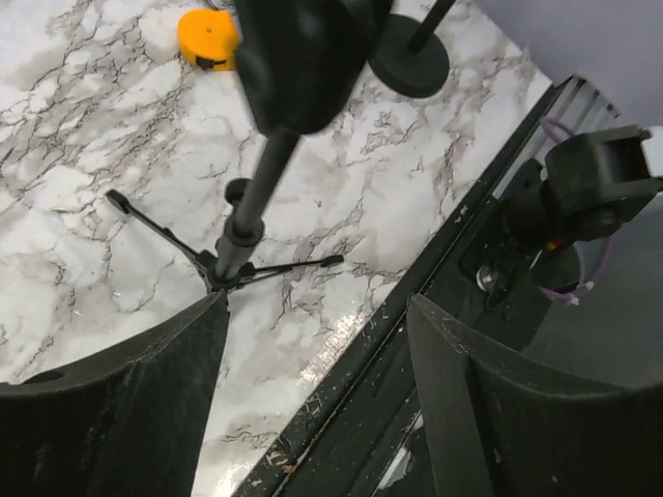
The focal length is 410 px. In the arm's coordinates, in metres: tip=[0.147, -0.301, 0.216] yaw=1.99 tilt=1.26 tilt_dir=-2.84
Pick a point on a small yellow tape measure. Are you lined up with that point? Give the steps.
Small yellow tape measure: pixel (208, 36)
Where the gripper would land, going straight down: (240, 359)
Offset right in the picture ≈ -0.058 m
Offset up in the picture ≈ 0.290 m
Picture right, in the arm's axes = (cos(yaw), sin(yaw)) = (cos(1.99), sin(1.99)) = (-0.407, 0.913)
Picture up, in the arm's axes = (-sin(yaw), cos(yaw)) = (-0.913, -0.407)
Move = offset right × picture right + offset up × picture up = -0.058 × (-0.407, 0.913) + 0.290 × (-0.913, -0.407) = (-0.241, -0.171) m
New position = tip + move = (0.147, -0.301) + (-0.241, -0.171) = (-0.094, -0.472) m
Length of the move = √((-0.241)² + (-0.171)²) = 0.296 m
Lined up (within 0.02 m)? 0.296 ≥ 0.02, so no
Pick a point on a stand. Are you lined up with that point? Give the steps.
Stand: pixel (408, 61)
Where the gripper would land, going straight down: (240, 359)
Offset right in the picture ≈ 0.161 m
Offset up in the picture ≈ 0.340 m
Picture right, in the arm's axes = (cos(yaw), sin(yaw)) = (cos(1.99), sin(1.99)) = (-0.407, 0.913)
Picture up, in the arm's axes = (-sin(yaw), cos(yaw)) = (-0.913, -0.407)
Move = offset right × picture right + offset up × picture up = 0.161 × (-0.407, 0.913) + 0.340 × (-0.913, -0.407) = (-0.376, 0.009) m
New position = tip + move = (0.147, -0.301) + (-0.376, 0.009) = (-0.229, -0.292) m
Length of the move = √((-0.376)² + 0.009²) = 0.376 m
Lined up (within 0.02 m)? 0.376 ≥ 0.02, so no
